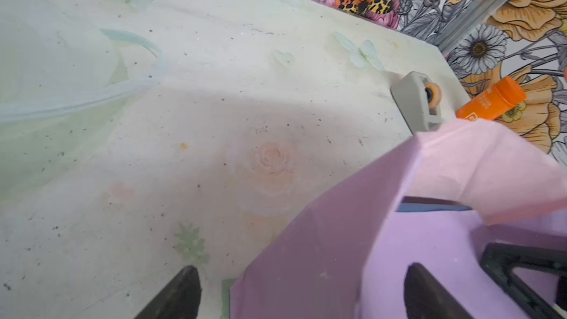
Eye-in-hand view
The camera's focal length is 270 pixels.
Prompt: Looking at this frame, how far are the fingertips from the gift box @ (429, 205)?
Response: About 4.2 inches

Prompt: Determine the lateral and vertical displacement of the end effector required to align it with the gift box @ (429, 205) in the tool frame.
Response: Right by 3.1 inches, then down by 1.1 inches

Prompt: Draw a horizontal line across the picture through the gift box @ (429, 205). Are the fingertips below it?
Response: Yes

